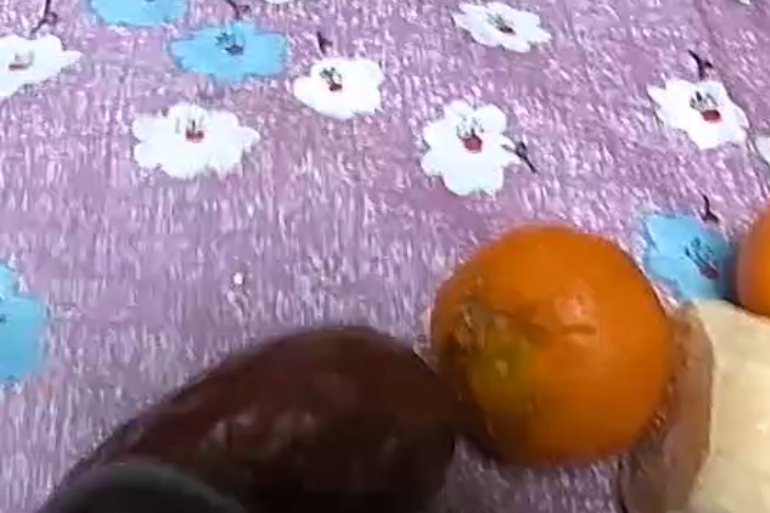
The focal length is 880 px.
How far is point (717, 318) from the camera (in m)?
0.105
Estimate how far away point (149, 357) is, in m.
0.133
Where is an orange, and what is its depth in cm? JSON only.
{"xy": [549, 328], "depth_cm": 10.5}
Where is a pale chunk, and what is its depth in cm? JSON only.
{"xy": [742, 472], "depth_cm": 9.6}
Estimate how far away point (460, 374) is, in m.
0.113
